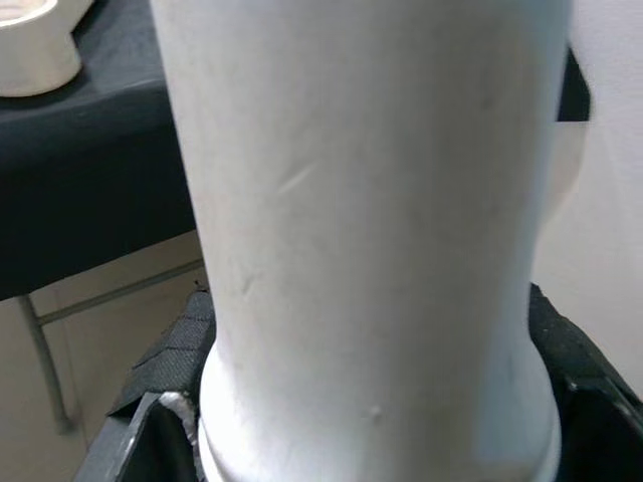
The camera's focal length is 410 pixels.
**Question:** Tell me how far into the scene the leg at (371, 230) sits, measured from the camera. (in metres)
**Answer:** ~0.04 metres

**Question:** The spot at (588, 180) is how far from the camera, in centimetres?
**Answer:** ~39 centimetres

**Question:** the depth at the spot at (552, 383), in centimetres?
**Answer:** ~6 centimetres

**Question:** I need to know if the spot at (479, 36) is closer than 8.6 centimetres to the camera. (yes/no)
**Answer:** yes

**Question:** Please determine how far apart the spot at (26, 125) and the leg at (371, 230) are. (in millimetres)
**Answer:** ~236 millimetres

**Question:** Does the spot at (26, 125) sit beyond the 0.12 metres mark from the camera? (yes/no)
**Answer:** yes

